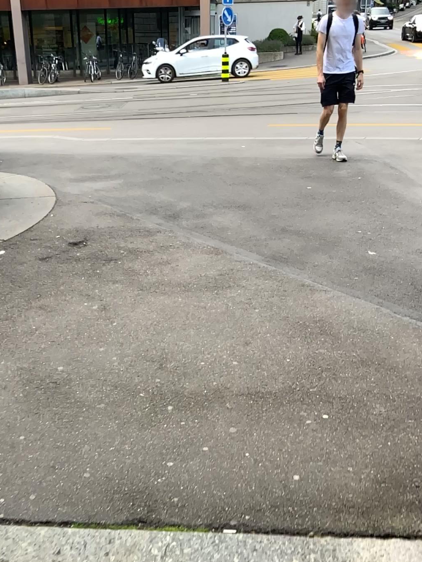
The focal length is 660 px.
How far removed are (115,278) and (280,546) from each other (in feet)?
8.40

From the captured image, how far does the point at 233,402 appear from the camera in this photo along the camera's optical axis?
2.86 m

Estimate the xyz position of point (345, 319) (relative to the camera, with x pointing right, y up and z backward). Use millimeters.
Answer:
(732, -208, -3677)

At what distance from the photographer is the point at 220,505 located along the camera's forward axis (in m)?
2.22

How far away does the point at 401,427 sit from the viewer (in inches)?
104

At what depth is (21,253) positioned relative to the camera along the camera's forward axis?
486cm

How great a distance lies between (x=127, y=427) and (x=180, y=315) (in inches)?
45.6

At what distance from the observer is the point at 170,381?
304cm

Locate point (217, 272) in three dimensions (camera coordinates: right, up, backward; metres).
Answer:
(0.04, 0.06, -4.40)

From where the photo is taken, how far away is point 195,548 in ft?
6.67

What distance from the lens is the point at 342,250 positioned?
4719mm

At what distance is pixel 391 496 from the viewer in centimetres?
226

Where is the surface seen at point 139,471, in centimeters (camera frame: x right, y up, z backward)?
(-26, -69, -240)

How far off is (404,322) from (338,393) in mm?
887

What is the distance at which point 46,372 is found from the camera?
3124 millimetres
